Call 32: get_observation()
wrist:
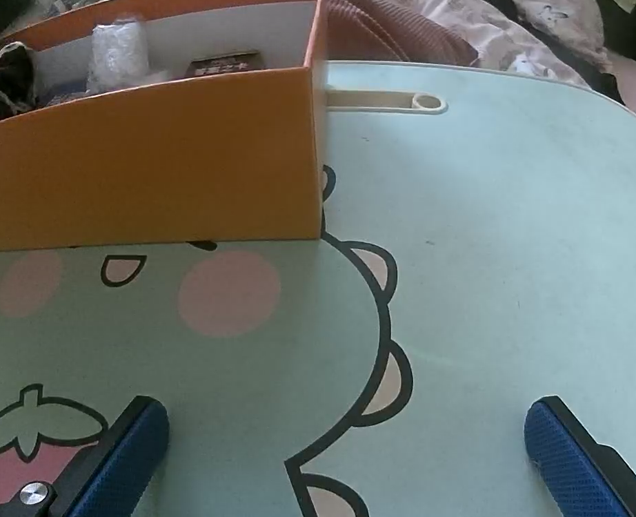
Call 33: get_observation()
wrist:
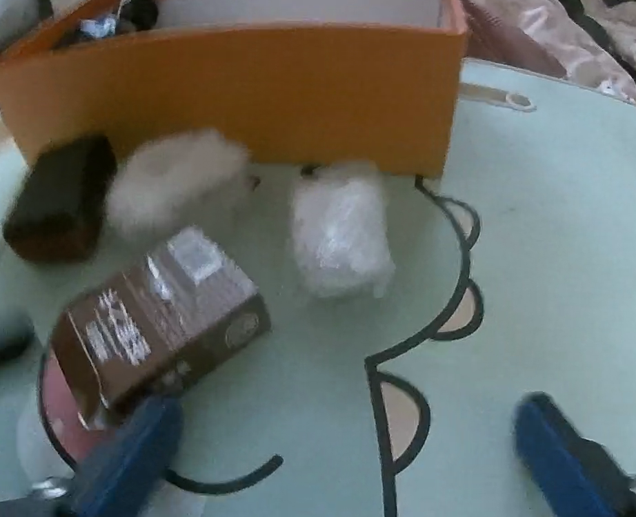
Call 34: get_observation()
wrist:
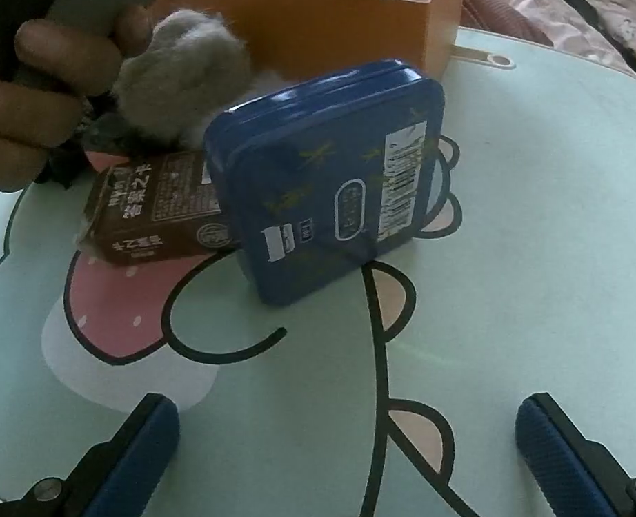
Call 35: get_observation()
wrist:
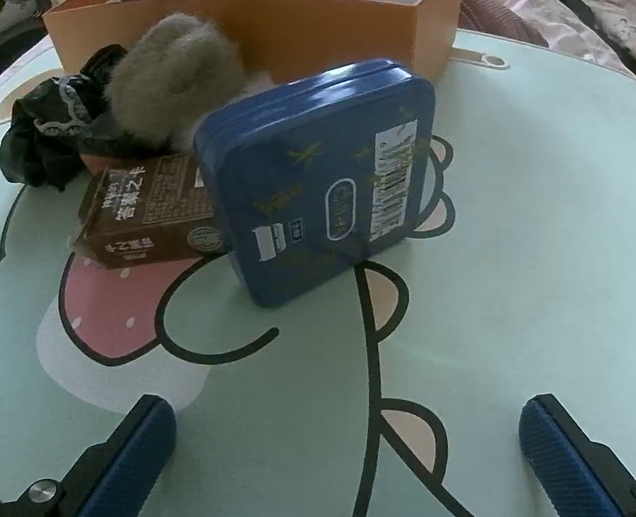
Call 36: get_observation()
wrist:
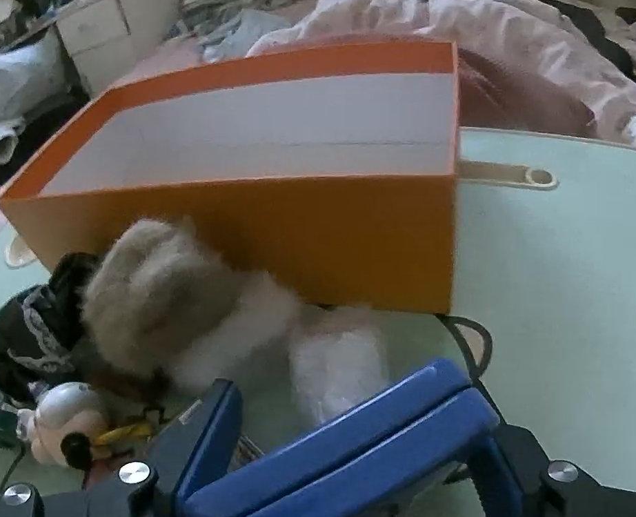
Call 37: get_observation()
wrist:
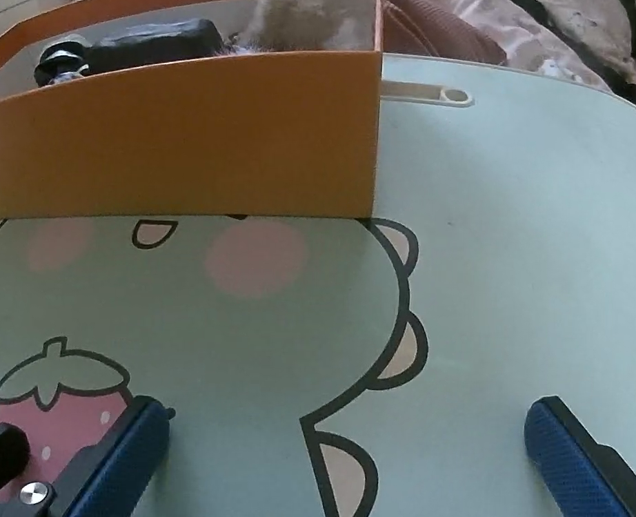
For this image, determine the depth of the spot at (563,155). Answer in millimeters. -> 177
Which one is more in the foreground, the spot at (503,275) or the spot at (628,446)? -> spot at (628,446)
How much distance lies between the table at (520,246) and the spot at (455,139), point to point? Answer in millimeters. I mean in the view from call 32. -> 66
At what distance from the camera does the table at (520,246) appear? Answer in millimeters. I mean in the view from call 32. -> 143
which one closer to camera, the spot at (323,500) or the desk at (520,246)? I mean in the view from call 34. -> spot at (323,500)
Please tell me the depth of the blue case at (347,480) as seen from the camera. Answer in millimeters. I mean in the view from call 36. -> 71
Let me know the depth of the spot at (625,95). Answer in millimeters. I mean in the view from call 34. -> 213
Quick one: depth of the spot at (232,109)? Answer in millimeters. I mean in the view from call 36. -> 250
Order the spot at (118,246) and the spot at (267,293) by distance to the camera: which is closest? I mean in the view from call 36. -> spot at (118,246)
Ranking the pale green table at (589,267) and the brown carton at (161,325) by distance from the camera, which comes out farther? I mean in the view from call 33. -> pale green table
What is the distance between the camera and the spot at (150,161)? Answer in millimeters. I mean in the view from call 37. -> 137
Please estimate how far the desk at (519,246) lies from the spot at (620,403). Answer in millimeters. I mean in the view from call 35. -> 67
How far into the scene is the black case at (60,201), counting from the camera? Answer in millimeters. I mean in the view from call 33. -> 139
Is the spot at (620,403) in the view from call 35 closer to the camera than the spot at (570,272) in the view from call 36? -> yes
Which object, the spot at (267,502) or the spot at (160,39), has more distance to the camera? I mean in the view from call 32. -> spot at (160,39)
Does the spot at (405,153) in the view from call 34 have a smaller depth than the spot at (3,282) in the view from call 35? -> yes
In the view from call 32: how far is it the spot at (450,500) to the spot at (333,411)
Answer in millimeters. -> 40
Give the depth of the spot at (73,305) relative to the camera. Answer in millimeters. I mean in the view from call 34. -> 139
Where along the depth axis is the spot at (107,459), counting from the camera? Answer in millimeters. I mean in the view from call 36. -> 130
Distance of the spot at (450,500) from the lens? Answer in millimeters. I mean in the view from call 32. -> 92
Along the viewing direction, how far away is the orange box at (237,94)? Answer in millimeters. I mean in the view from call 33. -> 147
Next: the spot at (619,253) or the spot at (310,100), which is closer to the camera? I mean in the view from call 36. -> spot at (619,253)
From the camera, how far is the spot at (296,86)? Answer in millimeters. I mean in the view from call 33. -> 140
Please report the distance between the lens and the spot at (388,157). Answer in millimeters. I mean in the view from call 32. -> 178
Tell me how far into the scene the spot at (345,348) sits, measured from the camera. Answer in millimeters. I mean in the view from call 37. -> 122
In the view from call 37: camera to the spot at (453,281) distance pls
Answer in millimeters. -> 135
